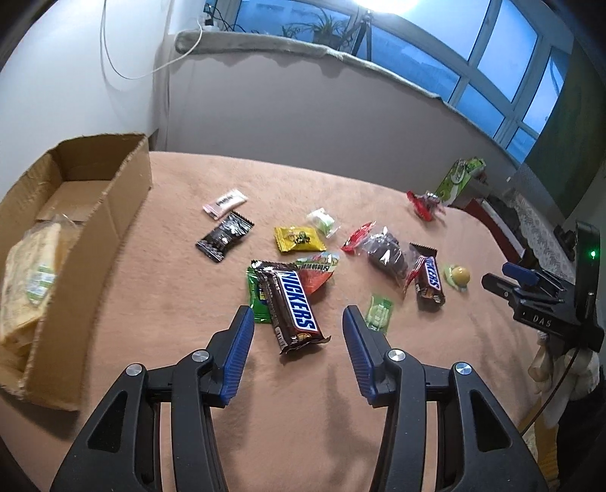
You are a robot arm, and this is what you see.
Is the breadth of the black packet seen at column 225, row 236 smaller than 1.6 in?
A: No B: Yes
-> B
Let me know the depth of the white sachet seen at column 225, row 202.
A: 2.1 in B: 4.3 in C: 18.8 in D: 9.0 in
-> D
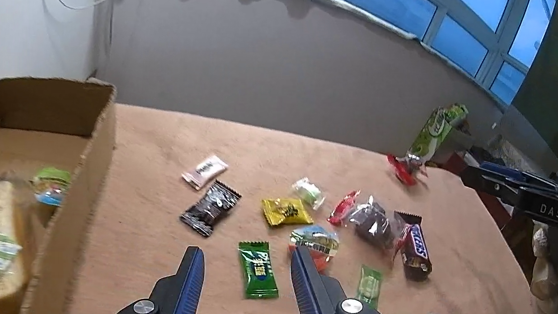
Let me know the depth of the black packet seen at column 210, row 208.
A: 5.3 in B: 3.2 in C: 14.9 in D: 8.9 in
-> D
